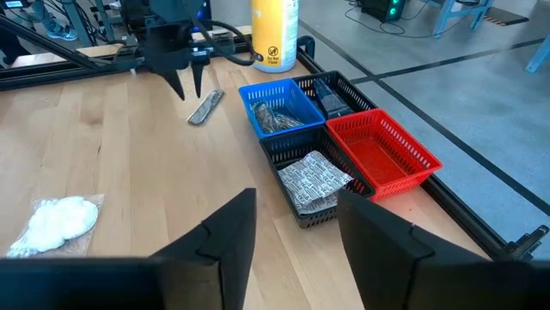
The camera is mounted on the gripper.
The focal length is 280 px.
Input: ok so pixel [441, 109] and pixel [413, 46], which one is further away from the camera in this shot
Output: Pixel [413, 46].
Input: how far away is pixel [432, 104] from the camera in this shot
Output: Pixel [432, 104] sits about 2.02m away.
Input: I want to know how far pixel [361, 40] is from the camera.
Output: The depth is 2.85m.
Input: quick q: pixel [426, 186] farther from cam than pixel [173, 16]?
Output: Yes
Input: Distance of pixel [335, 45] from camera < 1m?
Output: No
